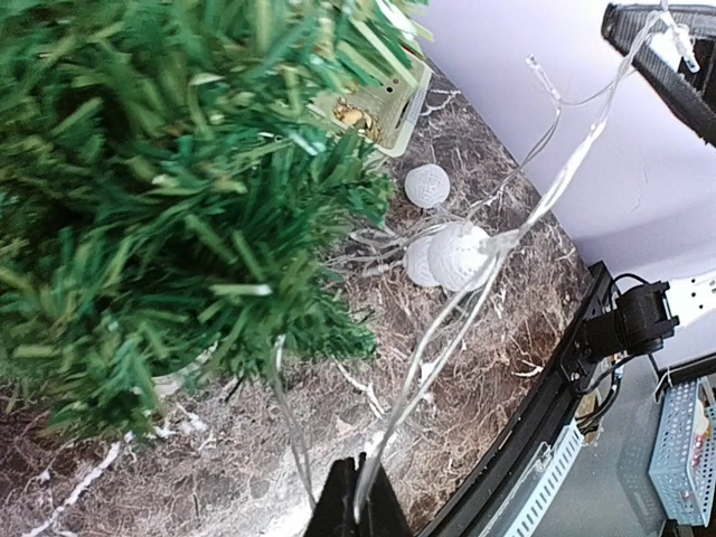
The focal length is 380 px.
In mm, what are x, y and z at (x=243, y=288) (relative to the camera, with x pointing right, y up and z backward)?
(-21, -4, -73)

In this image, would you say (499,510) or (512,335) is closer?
(499,510)

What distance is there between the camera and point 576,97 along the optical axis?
536 millimetres

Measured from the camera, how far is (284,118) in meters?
0.072

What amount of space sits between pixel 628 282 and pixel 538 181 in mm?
263

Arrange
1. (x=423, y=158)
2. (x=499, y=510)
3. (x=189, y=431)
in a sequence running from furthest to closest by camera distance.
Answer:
1. (x=423, y=158)
2. (x=499, y=510)
3. (x=189, y=431)

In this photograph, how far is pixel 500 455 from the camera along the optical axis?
351mm

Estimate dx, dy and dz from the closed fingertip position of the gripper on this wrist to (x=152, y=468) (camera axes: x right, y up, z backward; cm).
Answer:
(-13.9, -8.5, -12.8)

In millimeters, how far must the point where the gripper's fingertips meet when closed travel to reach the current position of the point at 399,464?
242

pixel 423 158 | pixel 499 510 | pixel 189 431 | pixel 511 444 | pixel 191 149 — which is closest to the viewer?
pixel 191 149

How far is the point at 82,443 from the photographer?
203mm

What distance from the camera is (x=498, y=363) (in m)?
0.398

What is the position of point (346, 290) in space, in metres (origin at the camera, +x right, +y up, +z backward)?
(-0.002, -0.019, -0.350)

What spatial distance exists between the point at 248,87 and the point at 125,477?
0.267 meters

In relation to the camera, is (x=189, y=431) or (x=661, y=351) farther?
(x=661, y=351)

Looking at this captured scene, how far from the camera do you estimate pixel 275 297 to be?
78mm

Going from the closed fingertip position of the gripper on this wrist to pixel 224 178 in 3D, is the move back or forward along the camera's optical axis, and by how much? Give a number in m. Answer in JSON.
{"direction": "back", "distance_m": 0.024}

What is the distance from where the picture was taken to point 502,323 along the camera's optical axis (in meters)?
0.425

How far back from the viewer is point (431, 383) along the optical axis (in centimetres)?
35.0

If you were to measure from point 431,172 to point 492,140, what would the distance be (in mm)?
264

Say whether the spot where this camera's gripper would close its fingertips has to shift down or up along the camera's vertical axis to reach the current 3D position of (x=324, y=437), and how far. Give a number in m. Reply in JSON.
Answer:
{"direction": "down", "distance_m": 0.079}

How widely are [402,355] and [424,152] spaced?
27.7 centimetres

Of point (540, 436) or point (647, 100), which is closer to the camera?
point (540, 436)

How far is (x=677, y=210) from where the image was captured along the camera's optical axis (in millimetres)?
480

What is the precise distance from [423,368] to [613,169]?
51.0 cm

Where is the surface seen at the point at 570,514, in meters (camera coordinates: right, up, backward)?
(0.277, -0.305, -0.357)

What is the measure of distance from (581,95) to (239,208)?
2.229 feet
